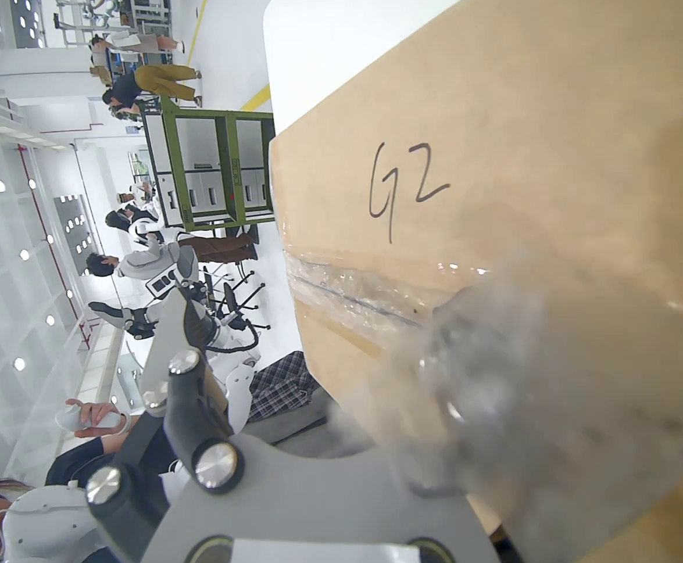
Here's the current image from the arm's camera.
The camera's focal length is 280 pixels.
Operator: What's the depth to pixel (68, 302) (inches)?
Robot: 201.4 inches, roughly.
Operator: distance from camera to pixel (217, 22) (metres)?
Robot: Depth: 2.580 metres.
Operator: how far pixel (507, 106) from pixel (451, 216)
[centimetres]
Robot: That's roughly 3.5 centimetres.
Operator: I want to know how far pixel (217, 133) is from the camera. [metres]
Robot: Roughly 1.641 metres.
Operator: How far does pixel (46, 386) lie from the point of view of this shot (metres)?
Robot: 4.065 metres or so.
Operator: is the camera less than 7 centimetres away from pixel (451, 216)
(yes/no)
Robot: no
